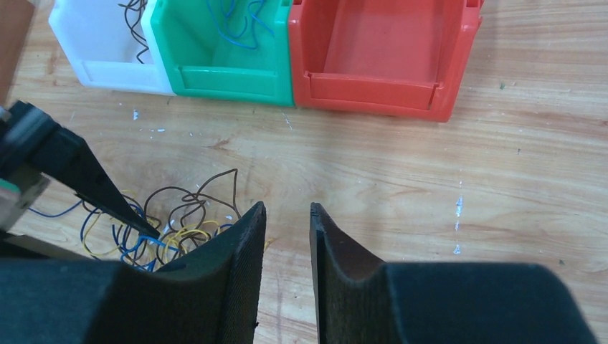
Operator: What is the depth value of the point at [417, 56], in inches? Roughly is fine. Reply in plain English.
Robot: The distance between the lens and the point at [417, 56] is 10 in.
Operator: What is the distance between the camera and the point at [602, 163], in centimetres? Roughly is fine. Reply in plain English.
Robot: In camera coordinates, the point at [602, 163] has a depth of 22 cm.
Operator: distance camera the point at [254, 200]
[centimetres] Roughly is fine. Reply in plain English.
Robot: The point at [254, 200] appears at a camera distance of 28 cm.
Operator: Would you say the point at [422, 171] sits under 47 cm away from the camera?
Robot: yes
